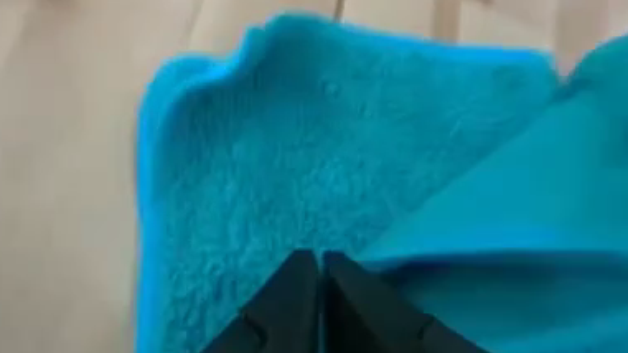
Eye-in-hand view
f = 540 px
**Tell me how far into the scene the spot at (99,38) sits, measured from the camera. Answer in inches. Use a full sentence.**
The spot at (99,38) is at a depth of 6 inches.

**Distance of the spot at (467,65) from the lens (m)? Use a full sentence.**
In this image, the depth of the spot at (467,65) is roughly 0.18 meters.

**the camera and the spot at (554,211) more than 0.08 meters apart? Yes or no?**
Yes

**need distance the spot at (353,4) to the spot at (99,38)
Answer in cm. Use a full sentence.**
The 3D distance between the spot at (353,4) and the spot at (99,38) comes to 8 centimeters.

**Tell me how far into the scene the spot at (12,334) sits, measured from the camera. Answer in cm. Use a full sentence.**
From the viewpoint of this photo, the spot at (12,334) is 11 centimeters away.

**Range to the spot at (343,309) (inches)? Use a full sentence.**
The spot at (343,309) sits 3 inches from the camera.

